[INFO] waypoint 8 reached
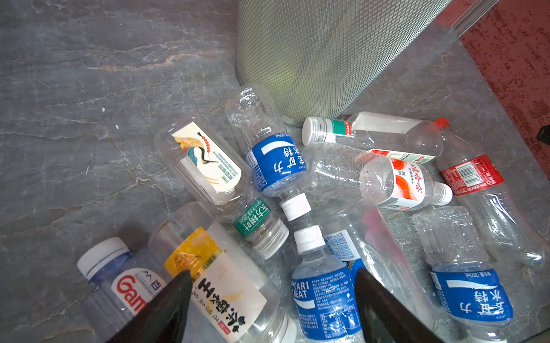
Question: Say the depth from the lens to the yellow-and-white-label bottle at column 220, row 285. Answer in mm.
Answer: 158 mm

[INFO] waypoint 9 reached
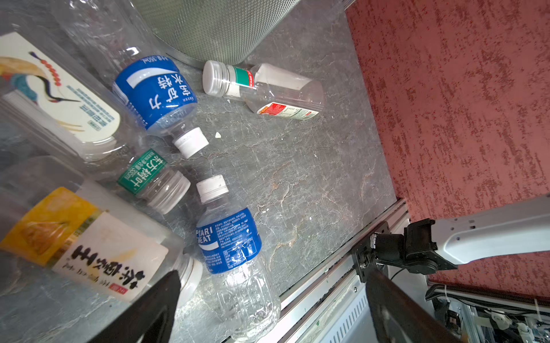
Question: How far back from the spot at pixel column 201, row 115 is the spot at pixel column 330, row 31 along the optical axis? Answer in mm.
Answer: 322 mm

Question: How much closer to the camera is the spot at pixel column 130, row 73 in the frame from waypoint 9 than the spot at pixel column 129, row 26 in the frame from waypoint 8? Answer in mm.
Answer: 129 mm

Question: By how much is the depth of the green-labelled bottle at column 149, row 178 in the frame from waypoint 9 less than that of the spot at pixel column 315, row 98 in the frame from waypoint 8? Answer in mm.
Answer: 90 mm

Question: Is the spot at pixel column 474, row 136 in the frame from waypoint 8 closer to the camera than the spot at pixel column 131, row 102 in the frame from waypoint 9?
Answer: no

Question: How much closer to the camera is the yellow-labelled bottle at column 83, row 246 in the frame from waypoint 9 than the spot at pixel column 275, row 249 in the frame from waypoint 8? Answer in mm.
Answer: 64 mm

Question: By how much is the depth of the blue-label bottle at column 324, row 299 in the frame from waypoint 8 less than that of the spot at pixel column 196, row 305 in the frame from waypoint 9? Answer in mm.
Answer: 42 mm

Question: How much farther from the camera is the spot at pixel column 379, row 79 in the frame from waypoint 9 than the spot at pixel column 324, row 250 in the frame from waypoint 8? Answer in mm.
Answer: 497 mm

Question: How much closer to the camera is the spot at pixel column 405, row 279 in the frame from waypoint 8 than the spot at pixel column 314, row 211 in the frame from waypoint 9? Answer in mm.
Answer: 176 mm

